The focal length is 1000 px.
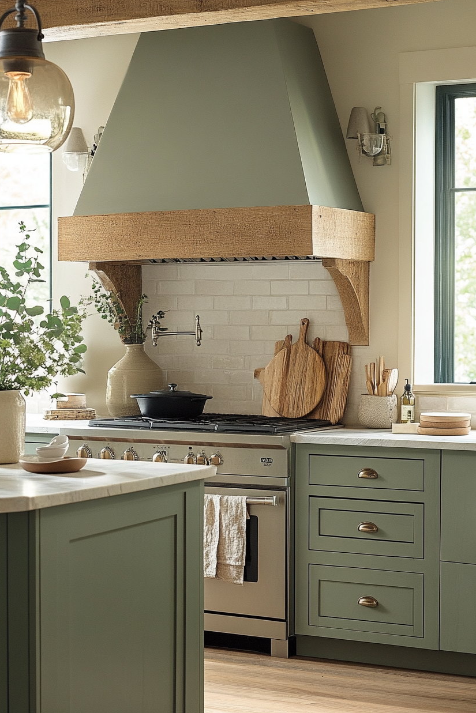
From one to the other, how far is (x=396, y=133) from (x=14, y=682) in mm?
3480

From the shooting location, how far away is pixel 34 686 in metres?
2.53

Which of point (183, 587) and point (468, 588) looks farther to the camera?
point (468, 588)

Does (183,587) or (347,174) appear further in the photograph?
(347,174)

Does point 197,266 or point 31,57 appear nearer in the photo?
point 31,57

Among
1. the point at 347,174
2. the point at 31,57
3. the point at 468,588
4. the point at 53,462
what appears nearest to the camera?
the point at 31,57

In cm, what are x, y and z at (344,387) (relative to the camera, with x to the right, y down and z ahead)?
(55, 16, 514)

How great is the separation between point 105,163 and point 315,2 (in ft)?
5.90

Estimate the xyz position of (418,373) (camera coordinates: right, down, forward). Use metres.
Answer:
(0.92, 0.09, 5.10)

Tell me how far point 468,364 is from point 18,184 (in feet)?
9.70

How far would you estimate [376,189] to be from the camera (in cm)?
513

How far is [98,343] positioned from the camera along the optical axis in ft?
19.2

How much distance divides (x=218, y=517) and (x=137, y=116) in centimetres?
209

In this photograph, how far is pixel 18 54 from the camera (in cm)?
247

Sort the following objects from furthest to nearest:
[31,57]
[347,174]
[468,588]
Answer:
[347,174] → [468,588] → [31,57]

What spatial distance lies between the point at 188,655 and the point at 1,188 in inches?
154

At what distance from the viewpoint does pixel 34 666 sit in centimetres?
254

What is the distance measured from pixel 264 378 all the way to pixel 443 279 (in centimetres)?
106

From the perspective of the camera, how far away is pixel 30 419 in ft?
18.1

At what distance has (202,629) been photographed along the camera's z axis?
10.6 feet

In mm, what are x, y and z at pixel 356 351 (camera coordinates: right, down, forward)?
(615, -24, 5181)

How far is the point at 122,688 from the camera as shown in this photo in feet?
9.39

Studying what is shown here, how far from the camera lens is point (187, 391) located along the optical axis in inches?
208
